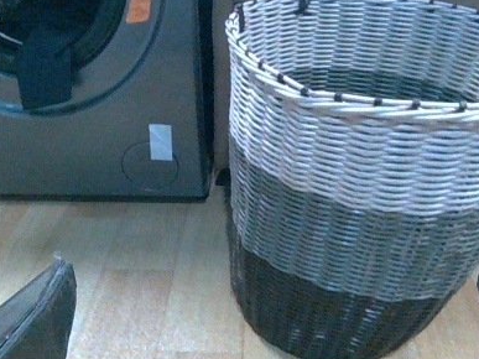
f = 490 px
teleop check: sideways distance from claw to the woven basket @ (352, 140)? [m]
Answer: Right: 0.120 m
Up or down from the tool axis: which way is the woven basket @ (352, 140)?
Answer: Down
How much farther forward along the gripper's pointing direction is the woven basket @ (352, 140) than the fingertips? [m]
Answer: About 0.365 m
